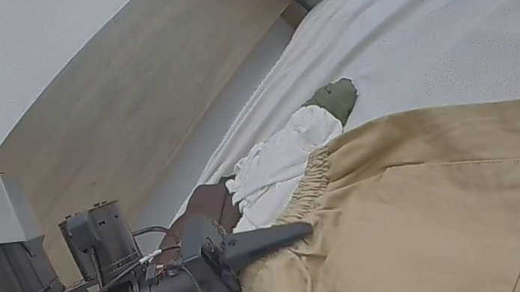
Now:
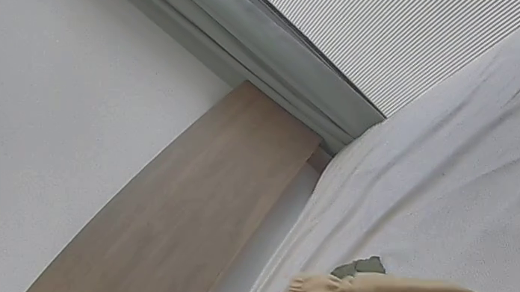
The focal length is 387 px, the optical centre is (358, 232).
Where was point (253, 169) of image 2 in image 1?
[225, 21]
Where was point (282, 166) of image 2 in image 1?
[255, 17]
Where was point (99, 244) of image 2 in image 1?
[65, 102]
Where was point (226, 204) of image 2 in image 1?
[196, 56]
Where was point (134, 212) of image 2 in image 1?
[100, 67]
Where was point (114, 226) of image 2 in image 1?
[80, 83]
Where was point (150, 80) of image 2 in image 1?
out of view
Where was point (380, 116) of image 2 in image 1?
out of view
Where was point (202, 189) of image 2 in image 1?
[171, 41]
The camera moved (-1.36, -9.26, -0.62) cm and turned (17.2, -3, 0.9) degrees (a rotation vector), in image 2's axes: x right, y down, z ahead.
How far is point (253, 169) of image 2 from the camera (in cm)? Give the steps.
In image 1: (225, 21)
Lens distortion: too large to triangulate
Depth ≈ 130.3 cm
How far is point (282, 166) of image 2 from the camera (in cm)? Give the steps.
In image 1: (255, 17)
Lens distortion: too large to triangulate
Depth ≈ 137.8 cm
